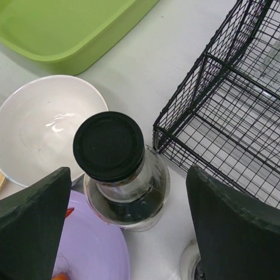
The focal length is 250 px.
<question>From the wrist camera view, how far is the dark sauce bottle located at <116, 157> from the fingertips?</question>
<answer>approximately 4.7 cm</answer>
